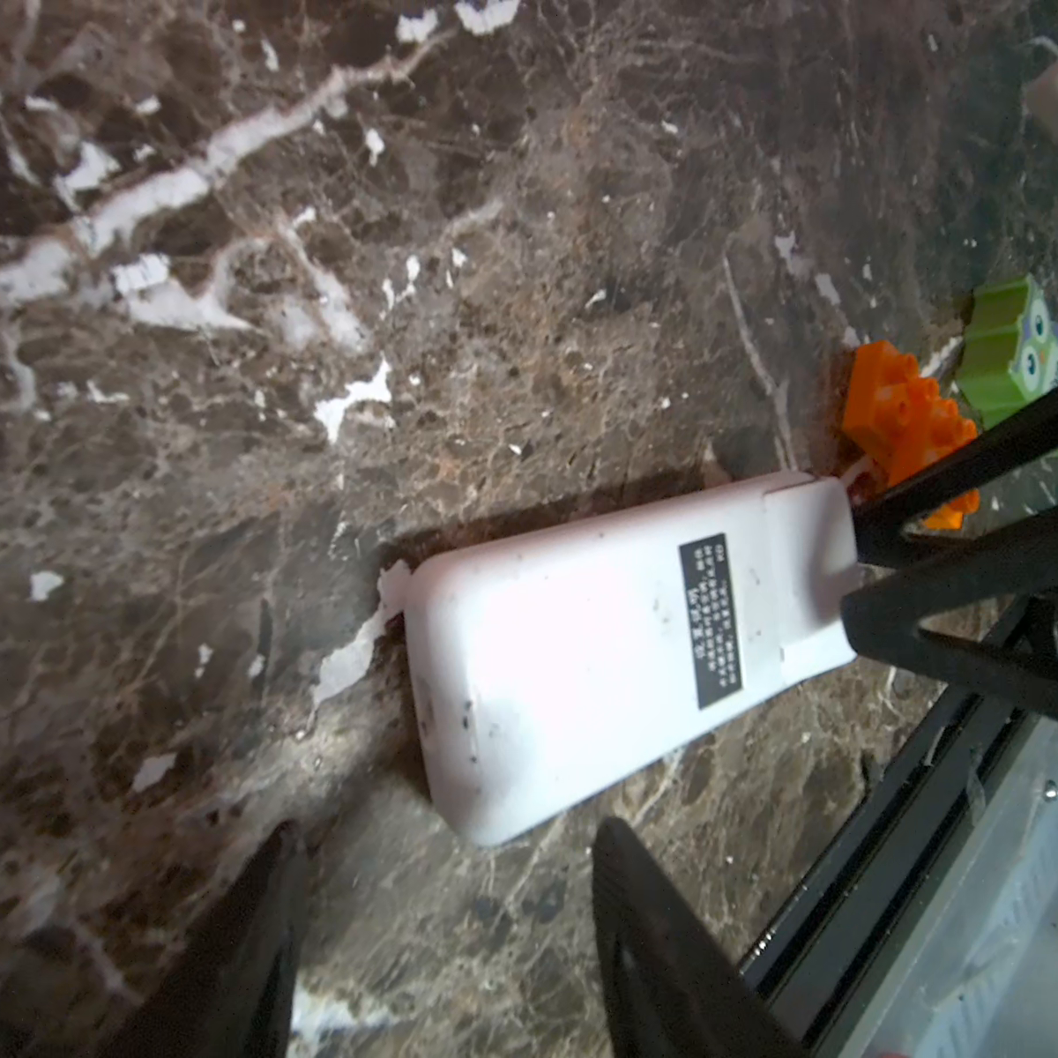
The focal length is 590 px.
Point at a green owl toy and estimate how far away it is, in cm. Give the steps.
Location: (1012, 353)
Endpoints: (952, 379), (1050, 316)
Apparent size = sqrt((1050 - 952)^2 + (379 - 316)^2) = 117 px
True size: about 4.9 cm
Distance = focal length * true size / apparent size = 590 * 4.9 / 117 = 24.7 cm
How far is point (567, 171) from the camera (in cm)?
14.8
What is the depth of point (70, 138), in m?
0.097
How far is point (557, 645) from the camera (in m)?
0.120
